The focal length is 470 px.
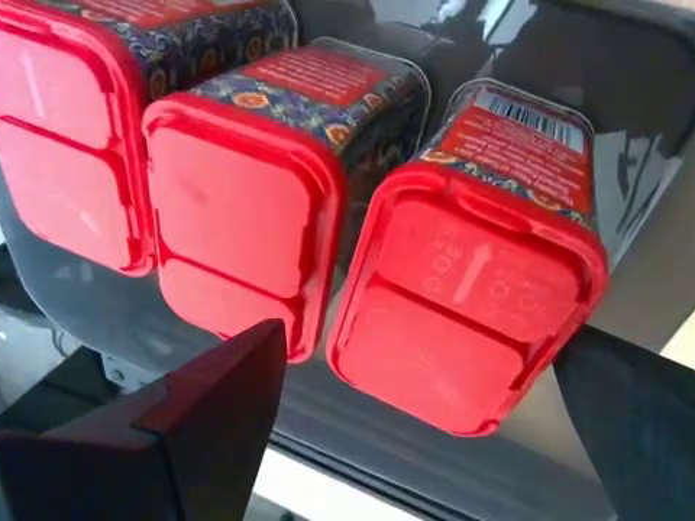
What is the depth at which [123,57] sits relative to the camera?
94mm

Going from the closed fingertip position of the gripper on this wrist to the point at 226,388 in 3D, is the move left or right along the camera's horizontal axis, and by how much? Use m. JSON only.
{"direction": "left", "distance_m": 0.036}

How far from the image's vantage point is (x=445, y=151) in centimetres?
9.1

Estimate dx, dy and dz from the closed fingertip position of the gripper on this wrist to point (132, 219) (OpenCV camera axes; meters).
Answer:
(-0.067, -0.030, 0.004)

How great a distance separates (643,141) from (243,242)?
0.123 metres

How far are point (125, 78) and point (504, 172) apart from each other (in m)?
0.076

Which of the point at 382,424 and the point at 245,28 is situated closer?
the point at 245,28

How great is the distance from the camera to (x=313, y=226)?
9.3cm

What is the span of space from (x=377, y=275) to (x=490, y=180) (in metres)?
0.028

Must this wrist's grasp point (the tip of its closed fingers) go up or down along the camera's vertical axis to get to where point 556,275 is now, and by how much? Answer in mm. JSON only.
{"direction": "up", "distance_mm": 18}

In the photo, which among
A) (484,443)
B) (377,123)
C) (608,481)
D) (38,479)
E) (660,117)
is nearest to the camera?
(38,479)

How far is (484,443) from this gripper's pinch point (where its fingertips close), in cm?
15.2

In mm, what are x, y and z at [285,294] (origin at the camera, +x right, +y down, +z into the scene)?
(-13, 8, 104)

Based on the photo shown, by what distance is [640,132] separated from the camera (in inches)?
5.39

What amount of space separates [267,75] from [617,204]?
118mm

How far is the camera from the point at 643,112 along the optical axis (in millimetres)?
134

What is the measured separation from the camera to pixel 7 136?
111 mm

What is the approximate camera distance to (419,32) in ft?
0.480

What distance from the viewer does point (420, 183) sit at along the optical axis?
3.28 inches

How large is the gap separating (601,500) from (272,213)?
8.96 inches

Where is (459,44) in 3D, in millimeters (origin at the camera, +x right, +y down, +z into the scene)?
(35, -67, 144)

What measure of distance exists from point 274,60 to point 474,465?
0.703ft

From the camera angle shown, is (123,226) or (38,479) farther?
(123,226)

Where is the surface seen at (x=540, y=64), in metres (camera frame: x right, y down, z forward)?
(0.058, -0.059, 0.138)

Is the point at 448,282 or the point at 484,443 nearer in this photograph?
the point at 448,282

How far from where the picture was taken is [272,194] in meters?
0.091

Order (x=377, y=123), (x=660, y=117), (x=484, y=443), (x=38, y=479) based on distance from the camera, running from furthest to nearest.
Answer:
(x=484, y=443) → (x=660, y=117) → (x=377, y=123) → (x=38, y=479)
